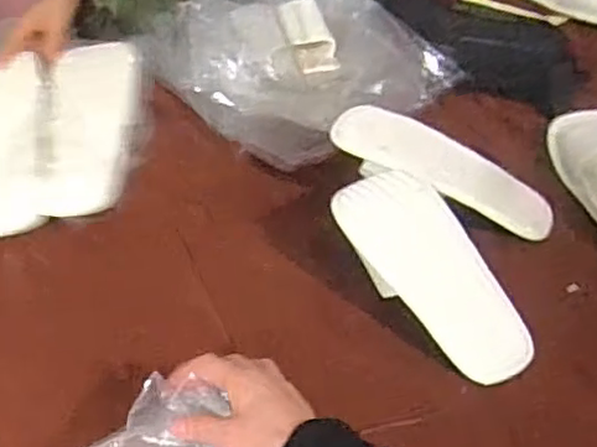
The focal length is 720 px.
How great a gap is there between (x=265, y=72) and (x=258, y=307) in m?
0.42

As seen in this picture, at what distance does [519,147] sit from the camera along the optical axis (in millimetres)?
895

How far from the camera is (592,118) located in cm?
90.9

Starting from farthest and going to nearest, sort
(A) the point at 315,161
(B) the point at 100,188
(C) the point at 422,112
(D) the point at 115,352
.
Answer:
1. (C) the point at 422,112
2. (A) the point at 315,161
3. (B) the point at 100,188
4. (D) the point at 115,352

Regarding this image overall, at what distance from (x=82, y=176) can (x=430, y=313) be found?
1.290 feet

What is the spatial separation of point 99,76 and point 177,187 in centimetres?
17.4

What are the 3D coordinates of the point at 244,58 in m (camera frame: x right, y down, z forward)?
(-0.076, -0.218, 0.999)

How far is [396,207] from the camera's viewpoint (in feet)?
2.39

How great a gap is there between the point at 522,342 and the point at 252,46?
1.778 feet

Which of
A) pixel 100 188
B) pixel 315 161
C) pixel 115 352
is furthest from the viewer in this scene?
pixel 315 161

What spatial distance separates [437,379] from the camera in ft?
2.11

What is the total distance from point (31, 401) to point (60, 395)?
0.084ft

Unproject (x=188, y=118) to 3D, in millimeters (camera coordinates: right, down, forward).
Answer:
(-141, -133, 928)

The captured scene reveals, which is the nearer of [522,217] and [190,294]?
[190,294]

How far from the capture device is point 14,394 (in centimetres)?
59.6

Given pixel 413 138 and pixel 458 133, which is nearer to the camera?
pixel 413 138

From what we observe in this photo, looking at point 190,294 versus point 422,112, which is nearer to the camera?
point 190,294

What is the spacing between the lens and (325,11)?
1.10 m

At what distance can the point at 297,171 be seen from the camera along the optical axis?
860 mm

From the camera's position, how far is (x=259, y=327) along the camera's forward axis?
2.208 ft

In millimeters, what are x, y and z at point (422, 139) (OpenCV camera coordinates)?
(127, -86, 818)

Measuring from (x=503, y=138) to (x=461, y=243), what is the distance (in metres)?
0.25

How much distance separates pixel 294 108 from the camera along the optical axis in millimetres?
965
